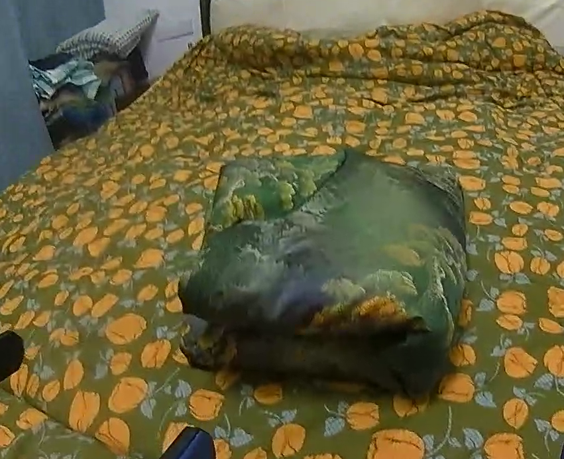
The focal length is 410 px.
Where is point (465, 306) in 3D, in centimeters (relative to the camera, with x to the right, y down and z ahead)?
(20.2, 8.2, 40.9)

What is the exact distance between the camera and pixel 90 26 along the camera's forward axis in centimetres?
202.0

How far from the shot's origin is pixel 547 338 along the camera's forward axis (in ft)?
1.131

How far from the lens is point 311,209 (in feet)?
1.238

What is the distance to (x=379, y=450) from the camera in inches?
11.56

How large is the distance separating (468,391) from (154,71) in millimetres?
2381

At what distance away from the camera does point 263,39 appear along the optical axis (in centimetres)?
141.4

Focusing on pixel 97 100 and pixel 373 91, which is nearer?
pixel 373 91

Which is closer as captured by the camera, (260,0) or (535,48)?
(535,48)

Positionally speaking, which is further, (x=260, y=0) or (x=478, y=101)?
(x=260, y=0)

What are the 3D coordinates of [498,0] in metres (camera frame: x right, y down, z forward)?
(0.792, -1.006, 1.314)

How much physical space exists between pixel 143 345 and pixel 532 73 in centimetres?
146.4

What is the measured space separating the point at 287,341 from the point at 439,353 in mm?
131

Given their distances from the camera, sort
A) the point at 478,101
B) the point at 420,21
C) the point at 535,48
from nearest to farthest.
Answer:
the point at 478,101, the point at 535,48, the point at 420,21

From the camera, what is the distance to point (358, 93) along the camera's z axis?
1.142 m

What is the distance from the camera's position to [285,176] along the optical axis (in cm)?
44.0

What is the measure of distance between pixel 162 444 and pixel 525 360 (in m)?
0.370

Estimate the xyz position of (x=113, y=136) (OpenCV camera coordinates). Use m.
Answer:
(-0.559, -0.317, 1.230)

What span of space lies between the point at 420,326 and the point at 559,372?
0.177 metres

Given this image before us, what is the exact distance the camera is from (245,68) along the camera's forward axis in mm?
1515

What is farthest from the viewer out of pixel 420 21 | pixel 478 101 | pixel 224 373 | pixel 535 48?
pixel 420 21

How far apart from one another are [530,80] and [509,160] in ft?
2.425

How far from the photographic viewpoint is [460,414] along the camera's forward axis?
0.990ft
